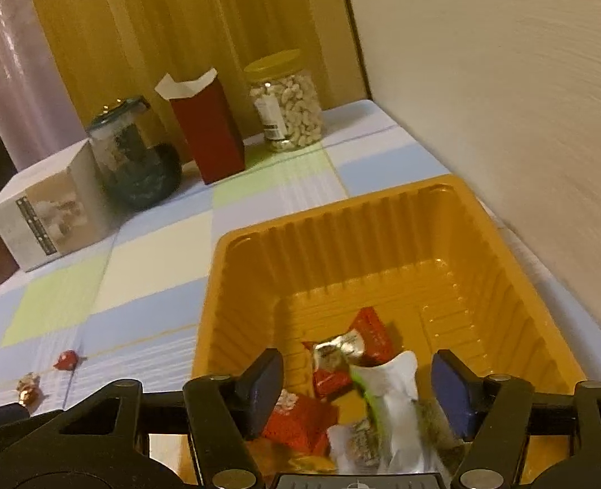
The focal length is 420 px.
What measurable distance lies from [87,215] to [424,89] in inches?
19.85

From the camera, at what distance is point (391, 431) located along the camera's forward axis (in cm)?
19.3

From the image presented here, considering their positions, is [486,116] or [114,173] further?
[114,173]

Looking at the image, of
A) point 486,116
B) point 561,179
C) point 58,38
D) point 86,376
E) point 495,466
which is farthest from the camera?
point 58,38

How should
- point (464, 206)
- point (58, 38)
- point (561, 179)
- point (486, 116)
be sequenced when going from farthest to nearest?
1. point (58, 38)
2. point (486, 116)
3. point (464, 206)
4. point (561, 179)

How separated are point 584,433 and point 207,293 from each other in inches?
10.88

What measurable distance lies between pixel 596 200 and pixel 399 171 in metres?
0.287

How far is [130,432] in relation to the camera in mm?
69

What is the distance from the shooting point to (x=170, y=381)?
1.114 feet

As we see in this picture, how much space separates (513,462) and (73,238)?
671 mm

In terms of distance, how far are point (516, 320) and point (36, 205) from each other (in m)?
0.641

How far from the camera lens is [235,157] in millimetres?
605

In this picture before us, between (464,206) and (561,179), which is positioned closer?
(561,179)

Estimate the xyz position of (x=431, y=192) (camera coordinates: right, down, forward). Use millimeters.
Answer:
(105, -42, 329)

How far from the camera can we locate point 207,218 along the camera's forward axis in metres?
0.542

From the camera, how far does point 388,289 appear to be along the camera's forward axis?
34.1 cm

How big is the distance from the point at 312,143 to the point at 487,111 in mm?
330

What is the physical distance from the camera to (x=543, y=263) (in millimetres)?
309

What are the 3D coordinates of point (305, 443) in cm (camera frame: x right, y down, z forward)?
(0.0, 11.7, 23.0)

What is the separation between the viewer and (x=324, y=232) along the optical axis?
34.8 centimetres

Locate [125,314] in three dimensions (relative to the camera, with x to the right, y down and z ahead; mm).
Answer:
(-196, 75, 438)

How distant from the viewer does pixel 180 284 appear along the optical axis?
0.445 m

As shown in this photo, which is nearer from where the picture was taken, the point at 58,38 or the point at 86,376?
the point at 86,376
